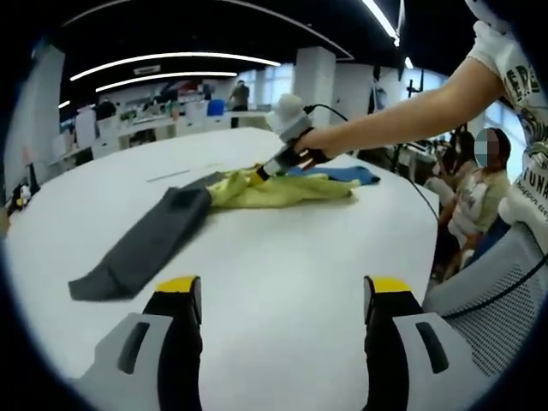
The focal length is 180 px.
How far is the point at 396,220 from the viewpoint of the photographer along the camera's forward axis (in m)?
0.328

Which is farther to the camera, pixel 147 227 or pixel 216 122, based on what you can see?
pixel 216 122

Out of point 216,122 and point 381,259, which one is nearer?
point 381,259

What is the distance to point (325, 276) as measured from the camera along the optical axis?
0.684 ft

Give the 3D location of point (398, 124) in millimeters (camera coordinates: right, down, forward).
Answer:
(187, -124, 227)

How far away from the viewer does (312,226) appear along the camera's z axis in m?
0.294

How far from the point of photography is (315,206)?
34.7cm

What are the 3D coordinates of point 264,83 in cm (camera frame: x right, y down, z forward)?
(-54.1, -362.5, 468.6)

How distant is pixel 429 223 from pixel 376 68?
80.4cm

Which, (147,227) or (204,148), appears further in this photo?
(204,148)

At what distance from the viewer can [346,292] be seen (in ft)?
0.621

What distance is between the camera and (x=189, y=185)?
0.361 meters

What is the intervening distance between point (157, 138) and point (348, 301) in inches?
192.49

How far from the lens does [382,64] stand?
9.387 ft

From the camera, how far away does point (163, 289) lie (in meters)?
0.079

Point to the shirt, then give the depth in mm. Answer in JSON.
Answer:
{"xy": [214, 205], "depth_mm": 309}

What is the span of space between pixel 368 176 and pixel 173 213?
1.686ft

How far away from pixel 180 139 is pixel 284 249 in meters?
0.857
